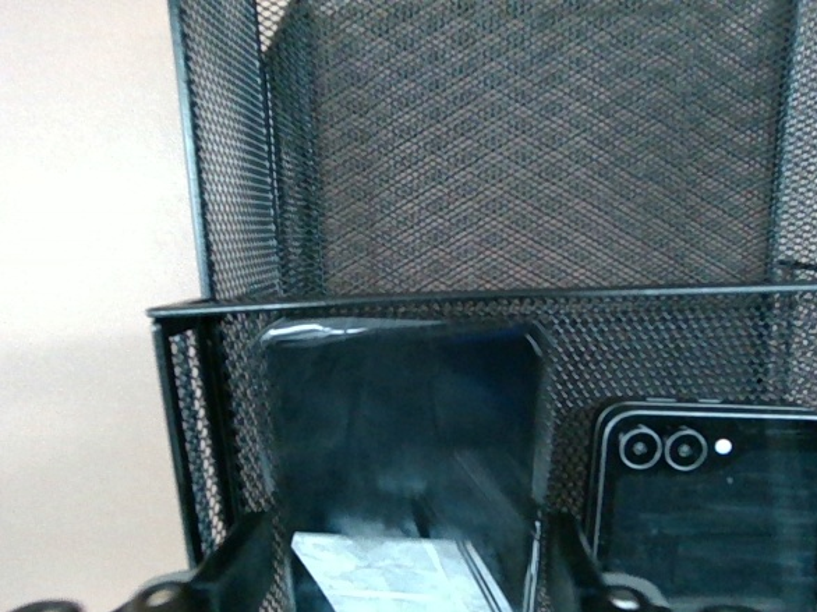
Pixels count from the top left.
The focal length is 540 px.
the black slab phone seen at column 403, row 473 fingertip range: 2.0 cm
